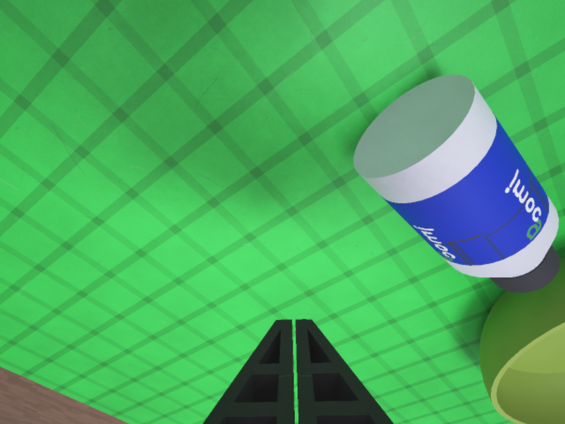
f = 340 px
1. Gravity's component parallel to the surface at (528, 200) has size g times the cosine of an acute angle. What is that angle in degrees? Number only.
51
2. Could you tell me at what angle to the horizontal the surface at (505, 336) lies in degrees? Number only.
81
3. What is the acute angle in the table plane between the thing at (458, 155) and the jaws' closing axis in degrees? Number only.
47
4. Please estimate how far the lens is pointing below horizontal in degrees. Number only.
55
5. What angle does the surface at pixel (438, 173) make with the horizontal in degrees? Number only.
4
